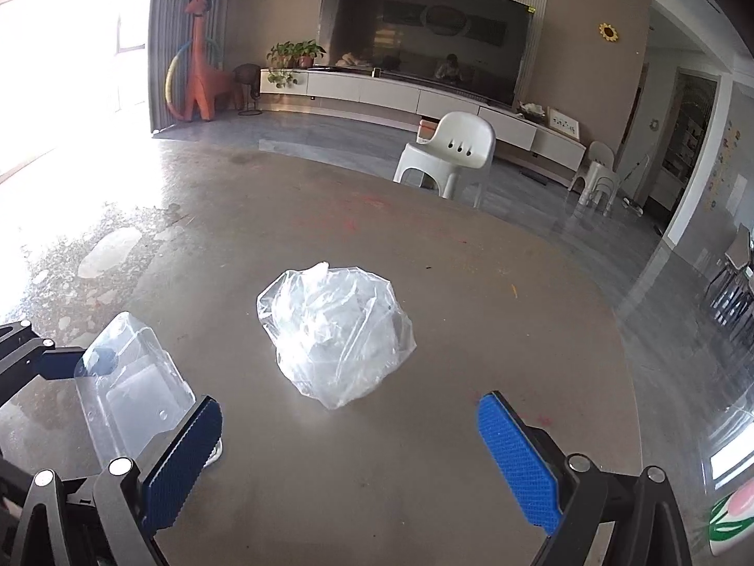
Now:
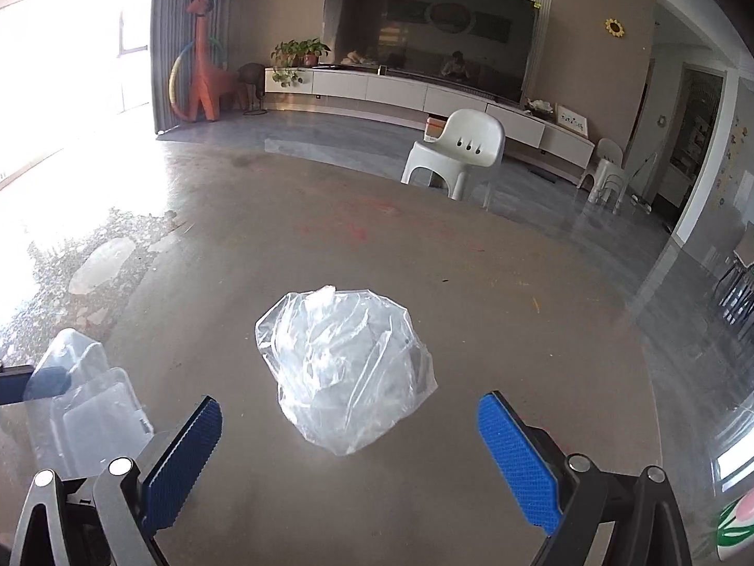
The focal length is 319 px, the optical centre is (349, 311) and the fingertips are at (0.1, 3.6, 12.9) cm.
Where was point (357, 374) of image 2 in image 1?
[346, 337]
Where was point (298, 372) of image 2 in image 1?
[295, 334]
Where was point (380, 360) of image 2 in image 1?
[366, 322]
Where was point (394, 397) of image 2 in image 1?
[379, 355]
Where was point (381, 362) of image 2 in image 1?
[367, 324]
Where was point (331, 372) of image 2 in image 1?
[324, 330]
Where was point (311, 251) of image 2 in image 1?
[306, 242]
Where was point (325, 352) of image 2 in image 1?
[319, 314]
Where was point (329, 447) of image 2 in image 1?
[321, 399]
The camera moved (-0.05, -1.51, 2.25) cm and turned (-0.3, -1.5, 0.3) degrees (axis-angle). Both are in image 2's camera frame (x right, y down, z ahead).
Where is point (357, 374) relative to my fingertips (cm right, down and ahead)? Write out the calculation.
Match in image 1: (346, 337)
Lens distortion: small
Without the rotation = (346, 337) rotated by (0.3, 1.5, -0.3) degrees = (354, 335)
Parallax in y = 335 - 374 = -39 px
Pixels from centre = 335 - 311 = 24 px
Depth = (focal length * move down - pixels from centre * move ahead) / parallax = (319 * (-1.51) - 24 * 2.25) / (-39) = (-481.69 - 54) / (-39) = -535.69 / (-39) = 13.7 cm
Right of the camera = (x - centre x) * depth / focal length = (357 - 349) * 13.7 / 319 = 0.3 cm
Down from the camera = (y - centre y) * depth / focal length = (374 - 311) * 13.7 / 319 = 2.7 cm
Offset = (right, down, depth) - fingertips = (0.3, 2.7, 13.7) - (0.1, 3.6, 12.9) = (0.2, -0.9, 0.8) cm
Would the fingertips close on that exact spot? maybe
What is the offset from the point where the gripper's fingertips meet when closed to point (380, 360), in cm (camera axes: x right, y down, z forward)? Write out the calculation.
Match in image 1: (366, 322)
Lens distortion: small
Without the rotation = (366, 322) rotated by (0.3, 1.5, -0.3) degrees = (374, 320)
Parallax in y = 320 - 360 = -40 px
Pixels from centre = 320 - 311 = 9 px
Depth = (focal length * move down - pixels from centre * move ahead) / parallax = (319 * (-1.51) - 9 * 2.25) / (-40) = (-481.69 - 20.25) / (-40) = -501.94 / (-40) = 12.5 cm
Right of the camera = (x - centre x) * depth / focal length = (380 - 349) * 12.5 / 319 = 1.2 cm
Down from the camera = (y - centre y) * depth / focal length = (360 - 311) * 12.5 / 319 = 1.9 cm
Offset = (right, down, depth) - fingertips = (1.2, 1.9, 12.5) - (0.1, 3.6, 12.9) = (1.1, -1.7, -0.4) cm
Would the fingertips close on that exact spot? maybe
